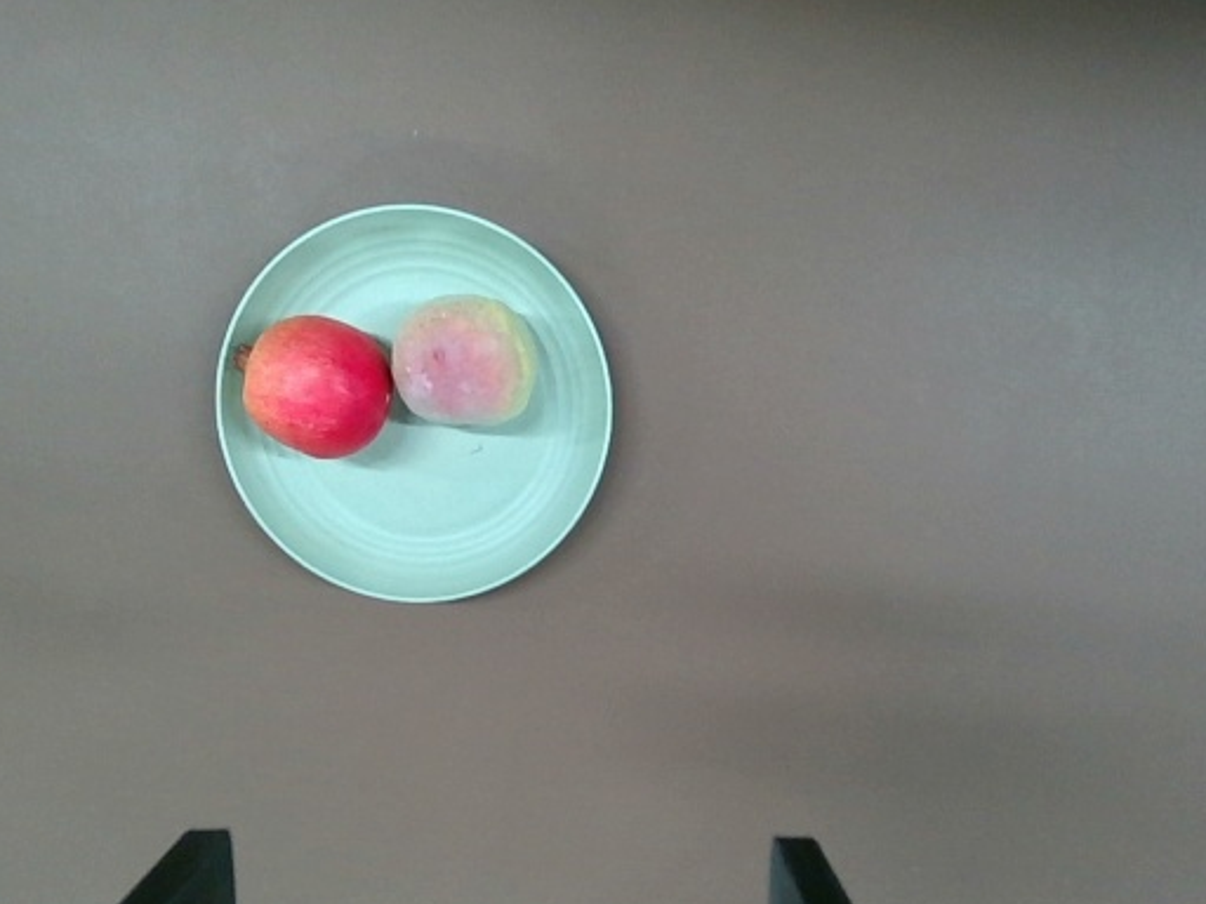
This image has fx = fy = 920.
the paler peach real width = 77 millimeters
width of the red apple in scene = 80 millimeters
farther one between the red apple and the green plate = The green plate
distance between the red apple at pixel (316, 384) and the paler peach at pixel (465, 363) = 79 millimeters
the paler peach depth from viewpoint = 478 millimeters
